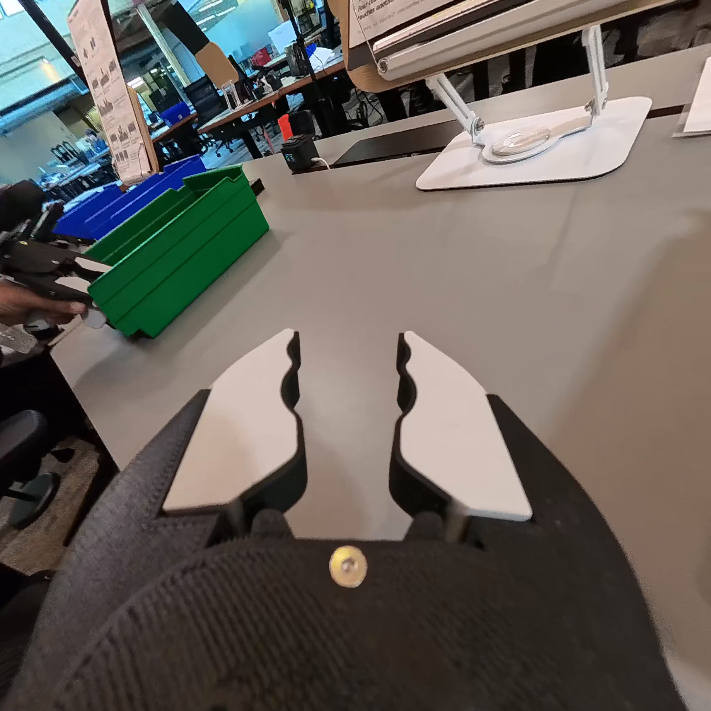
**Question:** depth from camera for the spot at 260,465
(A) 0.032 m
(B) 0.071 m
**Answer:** B

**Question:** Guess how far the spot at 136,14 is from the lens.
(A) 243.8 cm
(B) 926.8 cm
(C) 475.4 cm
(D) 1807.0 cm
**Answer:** C

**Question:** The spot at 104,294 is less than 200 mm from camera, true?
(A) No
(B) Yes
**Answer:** A

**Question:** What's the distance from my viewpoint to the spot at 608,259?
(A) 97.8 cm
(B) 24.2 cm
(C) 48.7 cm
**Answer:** B

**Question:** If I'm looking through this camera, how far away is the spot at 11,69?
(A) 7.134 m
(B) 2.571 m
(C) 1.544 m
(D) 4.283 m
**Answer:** D

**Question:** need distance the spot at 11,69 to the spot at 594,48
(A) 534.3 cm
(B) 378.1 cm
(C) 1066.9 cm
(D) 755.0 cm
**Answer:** D

